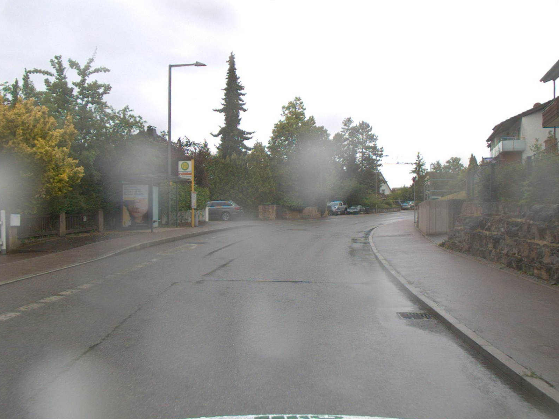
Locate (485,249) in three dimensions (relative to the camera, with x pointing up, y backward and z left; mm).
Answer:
(-950, -14233, -5154)

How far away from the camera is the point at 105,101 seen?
868 inches

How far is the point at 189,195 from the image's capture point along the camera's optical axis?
106 ft

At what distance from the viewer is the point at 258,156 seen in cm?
4785

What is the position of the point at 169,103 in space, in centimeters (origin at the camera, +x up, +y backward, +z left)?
(528, -2922, 572)

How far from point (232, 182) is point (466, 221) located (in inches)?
1328

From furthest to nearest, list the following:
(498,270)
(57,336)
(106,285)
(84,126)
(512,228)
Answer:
(84,126) → (512,228) → (498,270) → (106,285) → (57,336)

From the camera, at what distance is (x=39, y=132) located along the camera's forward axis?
1767 centimetres

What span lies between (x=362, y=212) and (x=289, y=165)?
88.6 ft

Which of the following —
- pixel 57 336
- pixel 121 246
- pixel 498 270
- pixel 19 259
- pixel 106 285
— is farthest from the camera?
pixel 121 246

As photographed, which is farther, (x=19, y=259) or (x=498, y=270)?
(x=19, y=259)

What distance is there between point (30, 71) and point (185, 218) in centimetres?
1604

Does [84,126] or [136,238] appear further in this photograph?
[84,126]

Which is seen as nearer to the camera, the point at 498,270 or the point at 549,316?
the point at 549,316

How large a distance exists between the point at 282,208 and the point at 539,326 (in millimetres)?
44356

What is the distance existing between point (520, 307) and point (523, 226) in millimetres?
4715

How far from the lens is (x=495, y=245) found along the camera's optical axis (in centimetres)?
1378

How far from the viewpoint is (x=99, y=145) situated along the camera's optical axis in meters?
21.1

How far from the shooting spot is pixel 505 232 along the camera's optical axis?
529 inches

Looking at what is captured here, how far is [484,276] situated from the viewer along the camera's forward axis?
11321 mm

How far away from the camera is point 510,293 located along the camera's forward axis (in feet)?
30.2

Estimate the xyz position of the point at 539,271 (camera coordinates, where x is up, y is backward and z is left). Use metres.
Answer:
(-1.13, -10.85, -4.96)

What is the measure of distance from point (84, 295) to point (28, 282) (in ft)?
6.20
